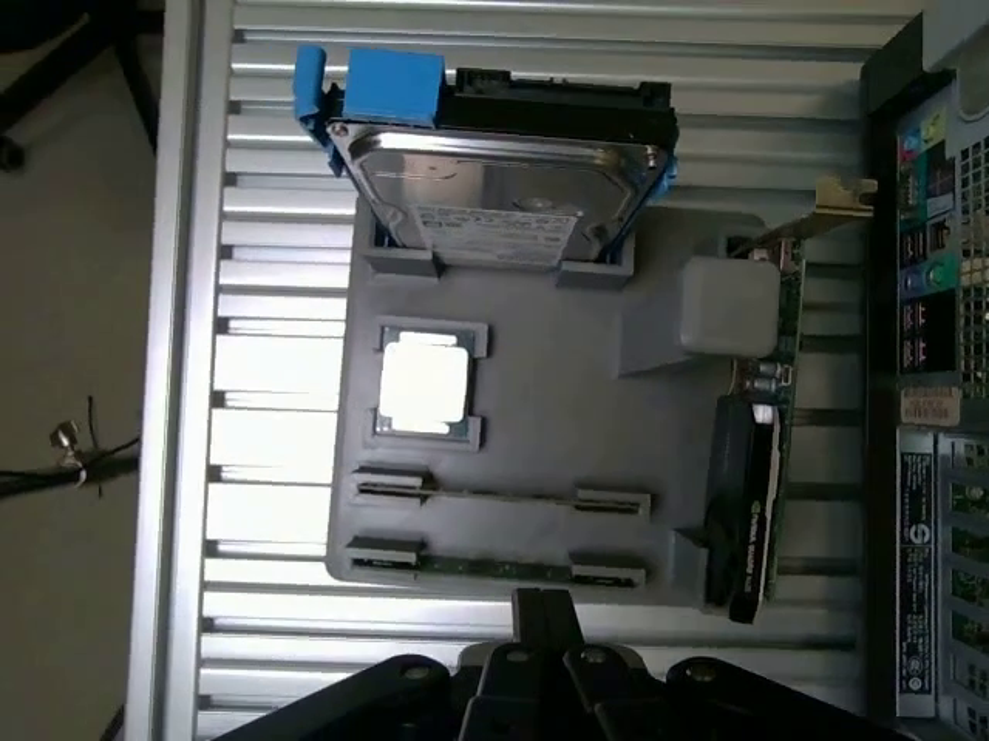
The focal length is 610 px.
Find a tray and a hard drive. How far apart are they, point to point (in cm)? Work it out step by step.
Tray: at (541, 419), depth: about 31.5 cm
Hard drive: at (510, 192), depth: about 20.3 cm
Gap in the image plane: about 8.6 cm
Depth gap = 31.5 - 20.3 = 11.2 cm
Straight-line distance = sqrt(gap in the image plane^2 + depth gap^2) = sqrt(8.6^2 + 11.2^2) = 14.1 cm
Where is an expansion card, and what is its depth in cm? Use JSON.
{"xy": [757, 465], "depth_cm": 24.2}
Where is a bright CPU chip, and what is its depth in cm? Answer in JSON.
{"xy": [421, 385], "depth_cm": 30.3}
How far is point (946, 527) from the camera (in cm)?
29.6
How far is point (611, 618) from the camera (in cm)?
31.8
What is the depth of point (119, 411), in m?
1.194
